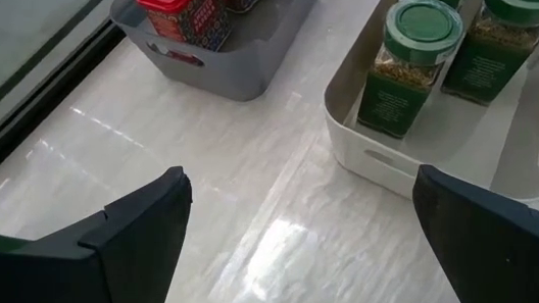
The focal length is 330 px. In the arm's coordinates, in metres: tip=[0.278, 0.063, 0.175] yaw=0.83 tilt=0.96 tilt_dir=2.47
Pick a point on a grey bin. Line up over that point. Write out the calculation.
Grey bin: at (248, 72)
Going straight down, the gripper lands at: (306, 277)
Error right in the picture ≈ -0.039 m
Error up in the picture ≈ 0.150 m
Picture right, in the arm's axes = (cos(yaw), sin(yaw)) = (cos(0.83), sin(0.83)) = (0.675, 0.738)
Picture up, in the arm's axes = (-sin(yaw), cos(yaw)) = (-0.738, 0.675)
Move = error right · picture right + error up · picture up = -0.039 · (0.675, 0.738) + 0.150 · (-0.738, 0.675) = (-0.137, 0.072) m
Goal = tip + move = (0.278, 0.063) + (-0.137, 0.072) = (0.141, 0.135) m
Distance to move = √((-0.137)² + 0.072²) = 0.155 m
Lined up before the move (within 0.02 m)? 0.155 ≥ 0.02, so no
